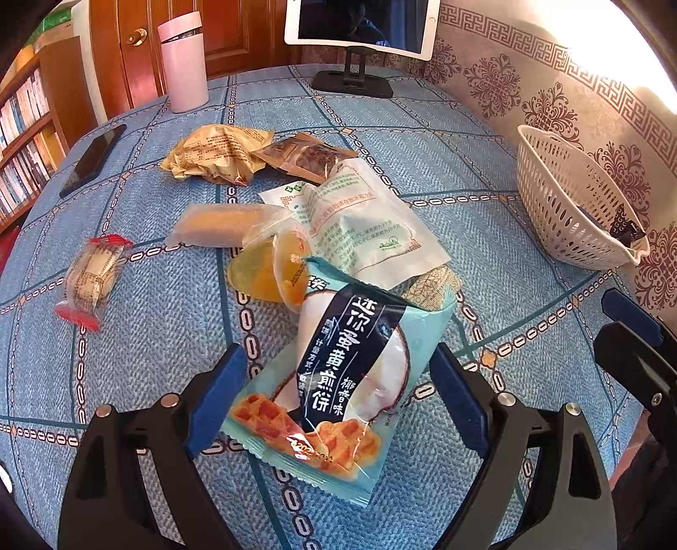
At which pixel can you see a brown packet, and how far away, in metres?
(304, 156), 0.181 metres

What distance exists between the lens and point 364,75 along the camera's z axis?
0.33 metres

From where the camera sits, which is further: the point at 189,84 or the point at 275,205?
the point at 189,84

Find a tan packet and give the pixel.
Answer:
(216, 154)

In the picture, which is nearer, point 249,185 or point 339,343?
point 339,343

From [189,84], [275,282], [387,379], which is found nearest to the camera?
[387,379]

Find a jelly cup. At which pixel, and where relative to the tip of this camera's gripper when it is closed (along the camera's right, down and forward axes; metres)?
[271,270], offset (-0.030, -0.038, -0.011)

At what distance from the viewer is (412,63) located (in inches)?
16.90

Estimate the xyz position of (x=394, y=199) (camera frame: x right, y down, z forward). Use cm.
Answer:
(3.9, -5.2, 16.6)

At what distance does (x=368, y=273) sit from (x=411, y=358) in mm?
59

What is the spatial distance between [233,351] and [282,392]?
2.6 centimetres

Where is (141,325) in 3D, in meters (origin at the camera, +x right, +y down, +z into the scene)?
(-0.116, 0.028, 0.121)

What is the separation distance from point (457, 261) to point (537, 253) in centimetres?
9.6

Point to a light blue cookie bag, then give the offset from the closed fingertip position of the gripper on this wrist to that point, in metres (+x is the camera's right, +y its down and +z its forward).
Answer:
[338,380], offset (0.001, 0.003, -0.041)

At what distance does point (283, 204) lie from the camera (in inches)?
6.34

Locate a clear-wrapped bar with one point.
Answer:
[220,224]

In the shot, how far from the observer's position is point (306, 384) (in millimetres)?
88

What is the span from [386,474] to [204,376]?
91 mm

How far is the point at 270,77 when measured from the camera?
14.69 inches

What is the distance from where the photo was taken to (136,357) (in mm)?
110

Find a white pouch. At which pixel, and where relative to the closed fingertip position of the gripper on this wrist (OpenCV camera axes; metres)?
(364,220), offset (0.017, -0.069, 0.022)

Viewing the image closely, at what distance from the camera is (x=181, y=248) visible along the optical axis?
152 mm

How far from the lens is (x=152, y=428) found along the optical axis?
52mm
